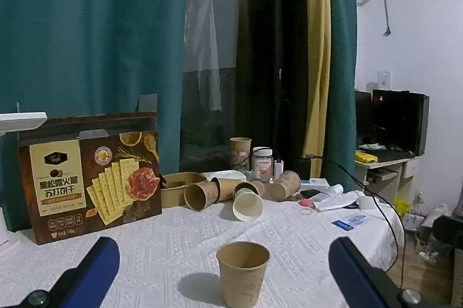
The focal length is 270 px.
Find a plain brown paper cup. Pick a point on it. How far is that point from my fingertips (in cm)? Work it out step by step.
Where the fingertips would meet: at (222, 234), depth ≈ 13.1 cm
Plain brown paper cup: at (200, 195), depth ≈ 72.9 cm
Ahead = object depth − fingertip depth = 72.9 − 13.1 = 59.8 cm
Right of the fingertips ≈ -6.1 cm
Down from the fingertips ≈ 5.3 cm
Total distance = √(ahead² + right² + down²) = √(59.8² + (-6.1)² + 5.3²) = 60.3 cm
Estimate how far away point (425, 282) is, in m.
1.304
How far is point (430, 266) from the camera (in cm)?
146.5
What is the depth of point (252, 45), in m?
1.446
